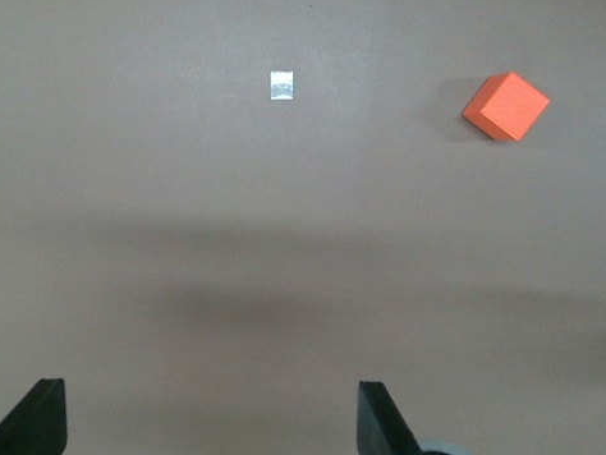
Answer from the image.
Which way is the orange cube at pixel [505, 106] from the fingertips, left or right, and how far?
Right: 26.4 centimetres

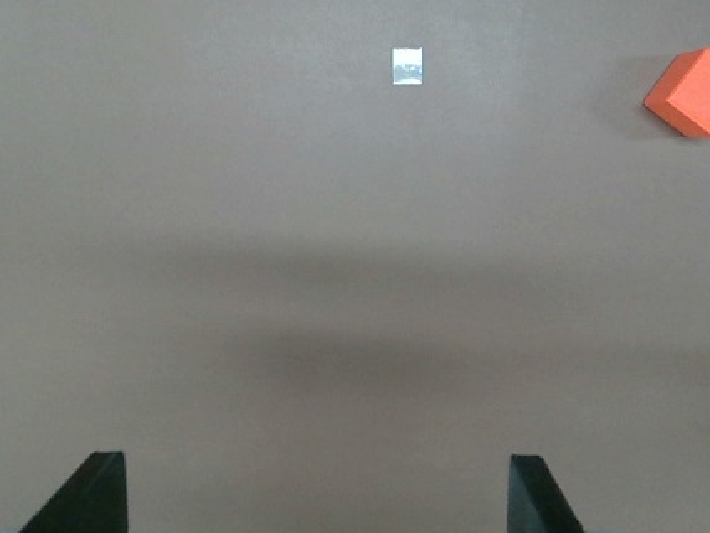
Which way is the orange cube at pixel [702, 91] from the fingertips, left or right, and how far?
Right: 26.5 centimetres

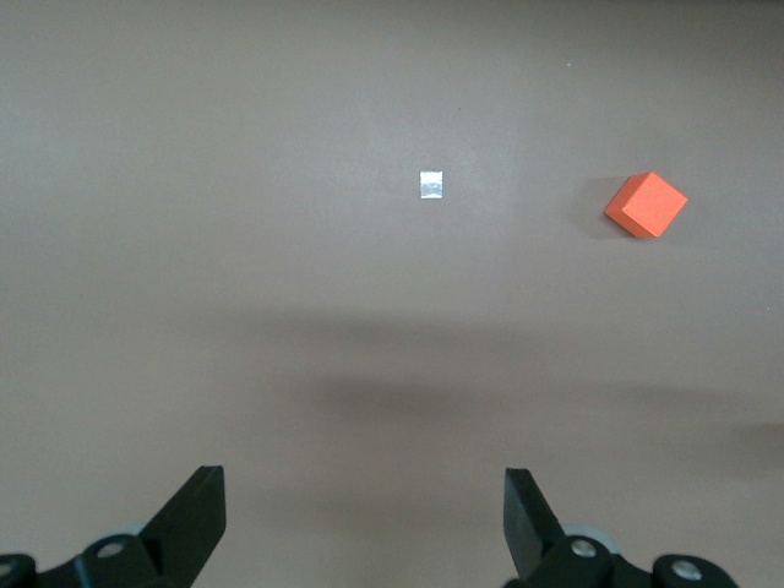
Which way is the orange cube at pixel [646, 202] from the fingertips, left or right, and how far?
Right: 26.4 centimetres

